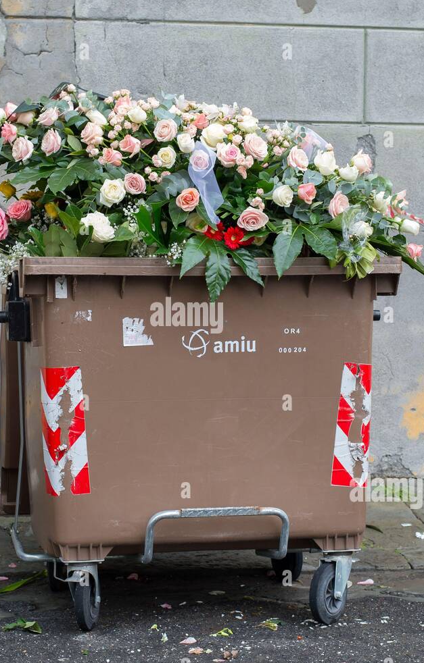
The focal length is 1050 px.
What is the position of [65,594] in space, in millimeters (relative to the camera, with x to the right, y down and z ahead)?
(-629, 1135, 4497)

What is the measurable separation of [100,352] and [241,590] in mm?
1391

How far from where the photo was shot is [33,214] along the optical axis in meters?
4.05

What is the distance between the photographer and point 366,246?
153 inches

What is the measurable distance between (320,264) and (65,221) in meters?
0.95

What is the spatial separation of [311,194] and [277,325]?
0.50 metres

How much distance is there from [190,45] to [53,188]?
271cm

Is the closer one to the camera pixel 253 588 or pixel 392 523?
pixel 253 588

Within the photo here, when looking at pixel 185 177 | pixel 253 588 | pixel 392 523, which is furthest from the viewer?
pixel 392 523

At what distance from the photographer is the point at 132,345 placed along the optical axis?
12.6 feet

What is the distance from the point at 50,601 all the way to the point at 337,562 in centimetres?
123

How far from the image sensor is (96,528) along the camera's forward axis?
12.7 ft

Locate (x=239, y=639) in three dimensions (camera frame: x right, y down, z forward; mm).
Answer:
(104, 1158, 3928)

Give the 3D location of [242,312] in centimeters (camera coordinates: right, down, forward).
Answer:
(11, -7, 391)

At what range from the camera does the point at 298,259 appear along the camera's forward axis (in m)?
3.88

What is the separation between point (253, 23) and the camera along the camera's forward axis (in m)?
6.22

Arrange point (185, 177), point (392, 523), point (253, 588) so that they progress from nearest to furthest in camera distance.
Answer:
point (185, 177)
point (253, 588)
point (392, 523)

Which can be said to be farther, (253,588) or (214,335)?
(253,588)

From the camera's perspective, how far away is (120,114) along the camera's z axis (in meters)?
3.96

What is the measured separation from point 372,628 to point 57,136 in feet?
7.38

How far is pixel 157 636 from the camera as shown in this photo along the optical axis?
155 inches

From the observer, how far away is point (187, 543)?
13.0ft

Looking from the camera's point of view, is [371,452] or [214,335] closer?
[214,335]
